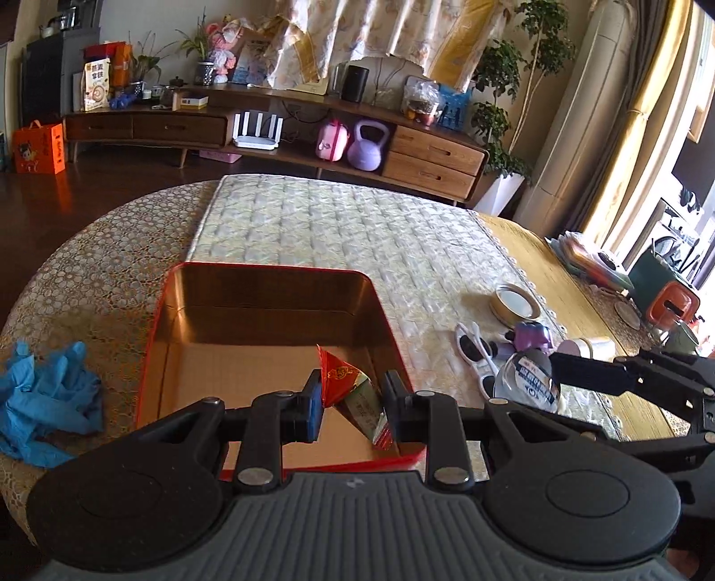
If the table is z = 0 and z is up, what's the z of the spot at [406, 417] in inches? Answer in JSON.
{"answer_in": 6.3}

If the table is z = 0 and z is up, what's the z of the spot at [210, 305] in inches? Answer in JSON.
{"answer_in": 0.6}

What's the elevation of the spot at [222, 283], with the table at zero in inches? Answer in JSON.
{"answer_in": 1.7}

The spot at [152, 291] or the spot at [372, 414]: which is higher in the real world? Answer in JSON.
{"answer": "spot at [372, 414]"}

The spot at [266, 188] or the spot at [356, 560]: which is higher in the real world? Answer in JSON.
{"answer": "spot at [356, 560]"}

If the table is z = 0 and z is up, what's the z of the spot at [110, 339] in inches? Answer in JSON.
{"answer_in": 0.0}

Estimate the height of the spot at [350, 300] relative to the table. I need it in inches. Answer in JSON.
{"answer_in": 1.2}

